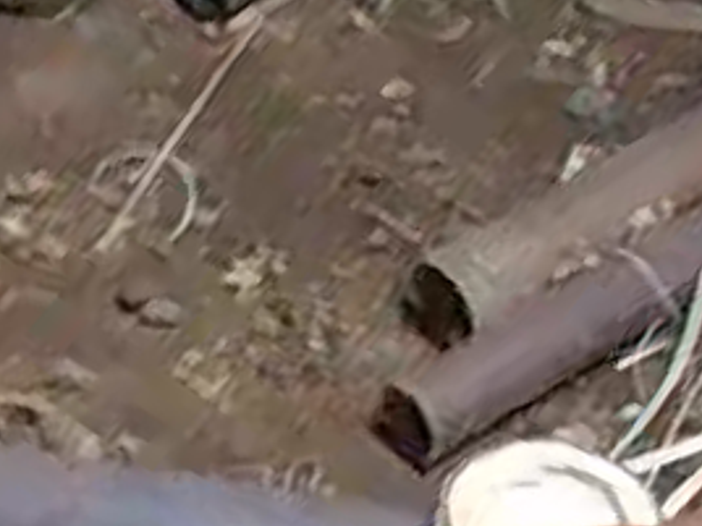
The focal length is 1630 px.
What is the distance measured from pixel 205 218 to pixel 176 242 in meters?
0.030

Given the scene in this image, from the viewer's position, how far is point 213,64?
1.483 metres

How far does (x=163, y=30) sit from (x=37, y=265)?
319 millimetres

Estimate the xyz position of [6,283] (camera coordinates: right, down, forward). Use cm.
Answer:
(-25.2, 1.5, 121.1)

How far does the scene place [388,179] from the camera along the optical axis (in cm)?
131.0

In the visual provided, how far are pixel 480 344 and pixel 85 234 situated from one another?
31.4cm

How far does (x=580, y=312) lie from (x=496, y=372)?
0.248ft

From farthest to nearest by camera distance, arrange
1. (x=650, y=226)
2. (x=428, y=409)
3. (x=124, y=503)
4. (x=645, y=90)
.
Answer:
1. (x=645, y=90)
2. (x=650, y=226)
3. (x=428, y=409)
4. (x=124, y=503)

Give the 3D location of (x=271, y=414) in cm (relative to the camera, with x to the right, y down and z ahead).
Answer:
(-5.6, 10.7, 115.2)

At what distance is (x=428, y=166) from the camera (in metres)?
1.339

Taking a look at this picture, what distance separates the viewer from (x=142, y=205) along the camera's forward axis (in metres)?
1.261

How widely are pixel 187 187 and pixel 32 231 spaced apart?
4.78 inches

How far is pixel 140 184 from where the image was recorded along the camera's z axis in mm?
1263

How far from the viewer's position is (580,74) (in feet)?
4.788

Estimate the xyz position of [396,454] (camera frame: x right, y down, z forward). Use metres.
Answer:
(0.032, 0.133, 1.131)

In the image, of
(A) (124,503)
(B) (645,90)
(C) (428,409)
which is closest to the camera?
(A) (124,503)

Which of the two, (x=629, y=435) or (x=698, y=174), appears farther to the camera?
(x=698, y=174)

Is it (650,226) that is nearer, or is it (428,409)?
(428,409)

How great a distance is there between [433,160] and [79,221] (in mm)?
293

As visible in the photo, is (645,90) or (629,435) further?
(645,90)

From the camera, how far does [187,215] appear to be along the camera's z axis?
1263 millimetres

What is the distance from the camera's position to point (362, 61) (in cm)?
149.9

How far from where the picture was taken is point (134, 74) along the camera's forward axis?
1.456 metres
